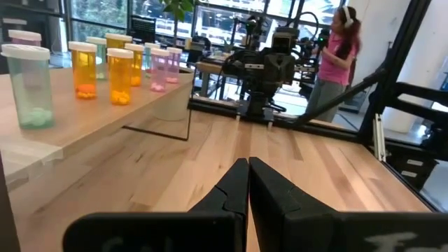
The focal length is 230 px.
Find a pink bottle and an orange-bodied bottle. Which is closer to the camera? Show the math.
Pink bottle: pixel (159, 54), depth ≈ 33.2 cm
Orange-bodied bottle: pixel (82, 49), depth ≈ 24.4 cm
Compare the depths: 24.4 < 33.2
Answer: orange-bodied bottle
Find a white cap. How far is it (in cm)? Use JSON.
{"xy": [24, 52], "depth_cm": 16.2}
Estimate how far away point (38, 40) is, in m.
0.258
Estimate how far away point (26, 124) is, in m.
0.181
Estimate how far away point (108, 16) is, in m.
3.868
